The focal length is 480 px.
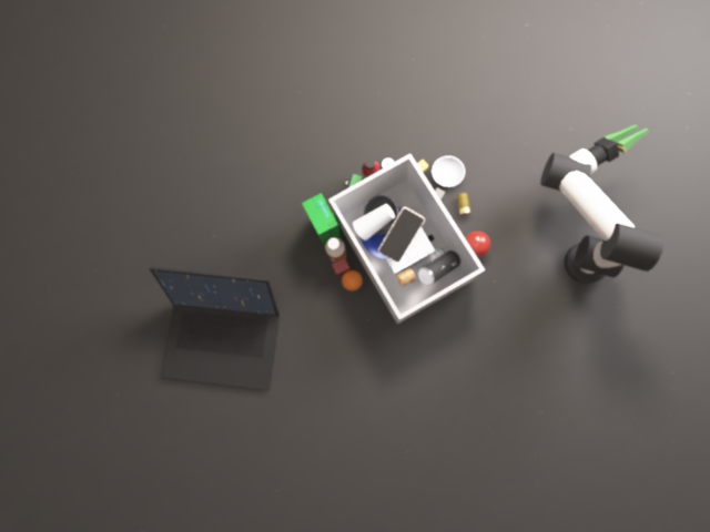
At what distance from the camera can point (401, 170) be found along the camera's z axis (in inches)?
55.10

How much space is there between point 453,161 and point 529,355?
62.3 centimetres

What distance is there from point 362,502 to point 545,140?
47.56 inches

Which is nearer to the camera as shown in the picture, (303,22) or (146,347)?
(146,347)

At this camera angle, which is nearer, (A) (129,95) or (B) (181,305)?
(B) (181,305)

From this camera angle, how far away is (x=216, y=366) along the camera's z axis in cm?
142.1

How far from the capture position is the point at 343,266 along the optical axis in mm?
1421

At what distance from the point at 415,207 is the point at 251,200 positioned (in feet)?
1.691

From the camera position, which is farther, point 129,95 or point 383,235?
point 129,95

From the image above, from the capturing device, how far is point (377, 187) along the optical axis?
1.433 metres

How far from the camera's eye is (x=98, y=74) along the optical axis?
5.383 ft

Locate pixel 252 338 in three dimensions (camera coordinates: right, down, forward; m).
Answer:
(-0.304, 0.215, 1.430)

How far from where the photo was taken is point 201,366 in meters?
1.423

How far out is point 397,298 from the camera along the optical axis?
1.438m

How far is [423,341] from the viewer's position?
4.635ft

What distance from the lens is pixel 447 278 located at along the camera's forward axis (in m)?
1.441

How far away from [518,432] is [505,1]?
4.501 feet

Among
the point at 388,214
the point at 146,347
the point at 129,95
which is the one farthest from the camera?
the point at 129,95

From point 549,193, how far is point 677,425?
0.737 m

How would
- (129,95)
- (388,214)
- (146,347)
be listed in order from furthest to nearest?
(129,95)
(146,347)
(388,214)

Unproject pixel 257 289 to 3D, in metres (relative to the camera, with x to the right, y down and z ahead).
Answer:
(-0.264, 0.065, 1.317)

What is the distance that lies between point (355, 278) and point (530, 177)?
62.8 cm

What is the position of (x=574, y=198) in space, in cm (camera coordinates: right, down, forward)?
(57.0, -17.5, 125.7)
